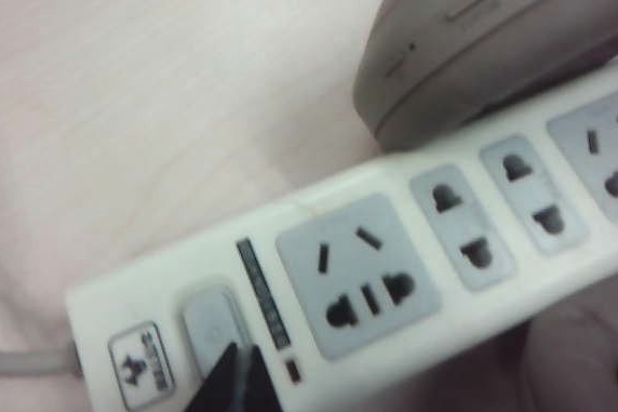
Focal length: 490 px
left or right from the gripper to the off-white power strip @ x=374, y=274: right
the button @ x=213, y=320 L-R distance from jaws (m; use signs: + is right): -0.01
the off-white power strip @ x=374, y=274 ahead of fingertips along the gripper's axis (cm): 3
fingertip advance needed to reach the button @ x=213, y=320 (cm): 2
